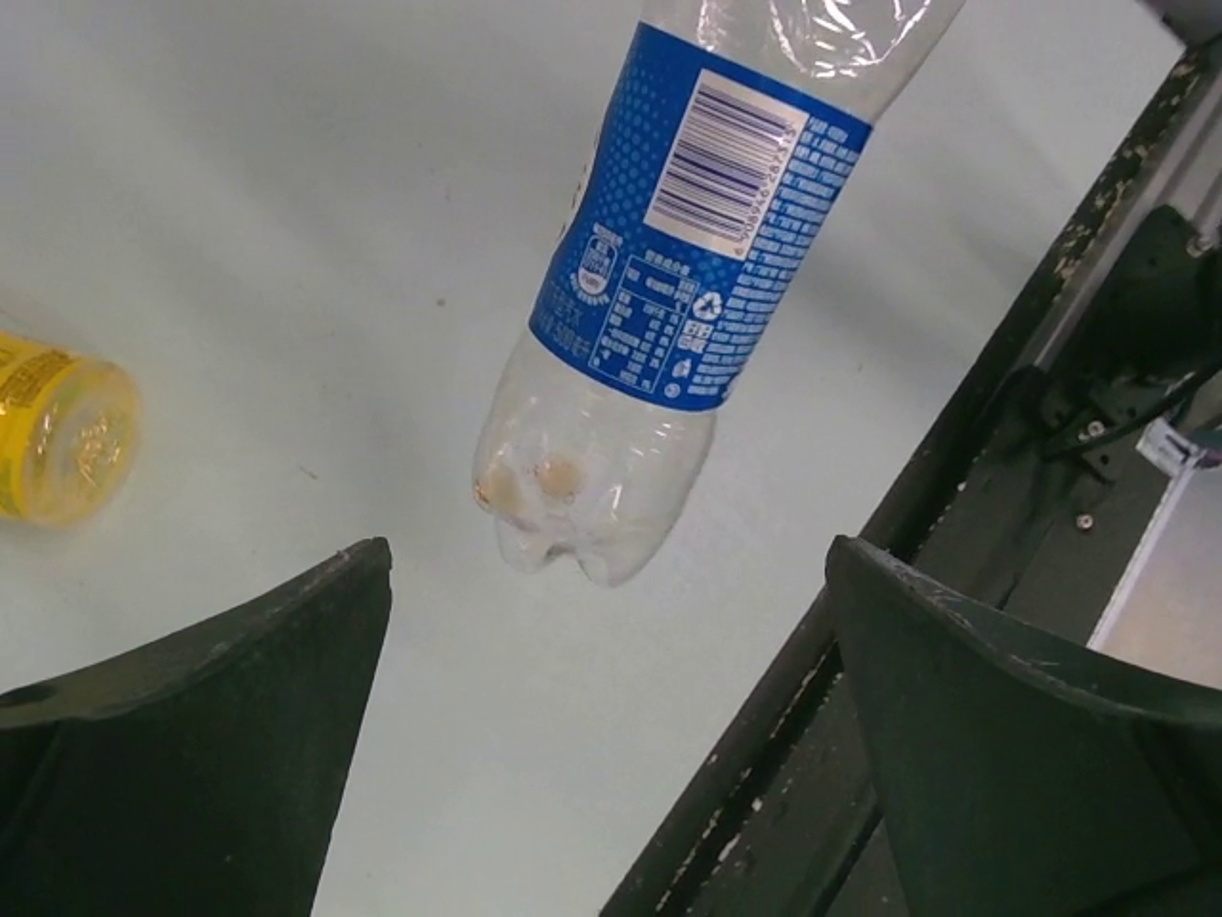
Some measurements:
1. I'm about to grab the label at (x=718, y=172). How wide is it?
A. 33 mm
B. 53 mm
B
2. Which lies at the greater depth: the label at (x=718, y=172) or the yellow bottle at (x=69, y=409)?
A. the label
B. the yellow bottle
B
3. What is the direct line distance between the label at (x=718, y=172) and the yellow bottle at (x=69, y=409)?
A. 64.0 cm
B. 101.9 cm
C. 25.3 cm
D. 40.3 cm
C
